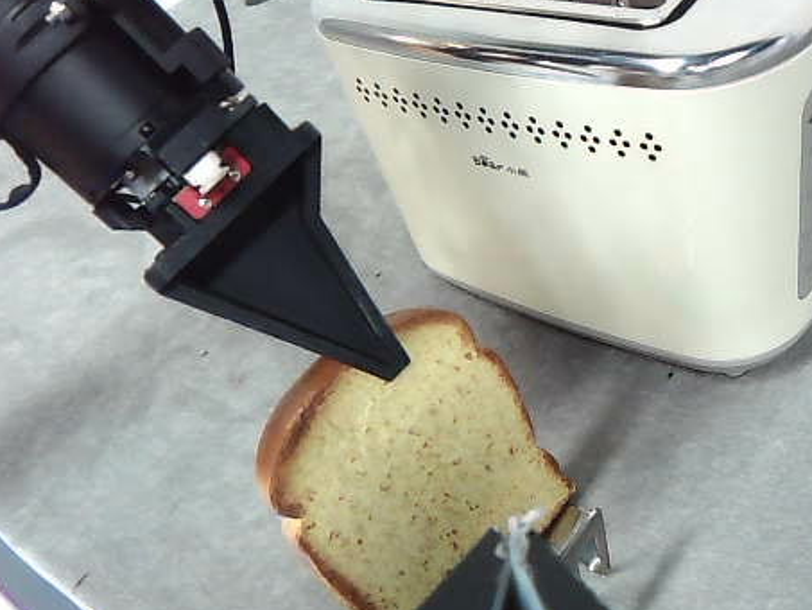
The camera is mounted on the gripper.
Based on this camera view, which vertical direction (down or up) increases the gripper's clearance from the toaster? down
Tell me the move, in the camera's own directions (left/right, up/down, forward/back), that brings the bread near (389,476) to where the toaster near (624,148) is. right 8.8 centimeters / up 12.5 centimeters / forward 1.8 centimeters
